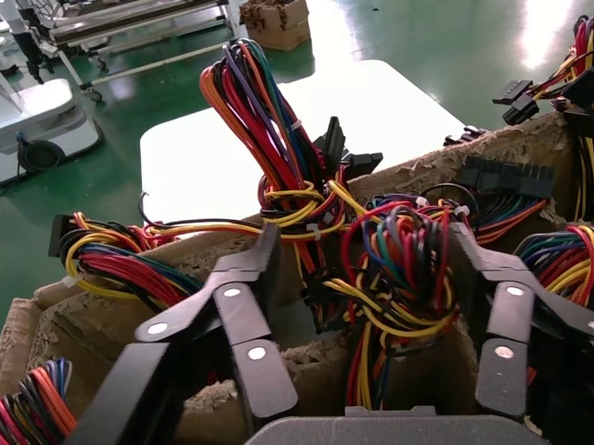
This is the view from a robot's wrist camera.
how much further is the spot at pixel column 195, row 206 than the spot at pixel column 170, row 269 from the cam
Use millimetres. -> roughly 458 mm
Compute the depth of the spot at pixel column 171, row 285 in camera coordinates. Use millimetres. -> roughly 223 mm
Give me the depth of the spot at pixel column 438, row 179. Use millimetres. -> roughly 234 mm
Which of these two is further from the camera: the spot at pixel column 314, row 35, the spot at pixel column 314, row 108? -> the spot at pixel column 314, row 35
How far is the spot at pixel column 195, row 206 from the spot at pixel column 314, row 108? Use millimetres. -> roughly 325 mm
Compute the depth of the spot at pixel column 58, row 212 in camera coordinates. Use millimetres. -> roughly 1941 mm
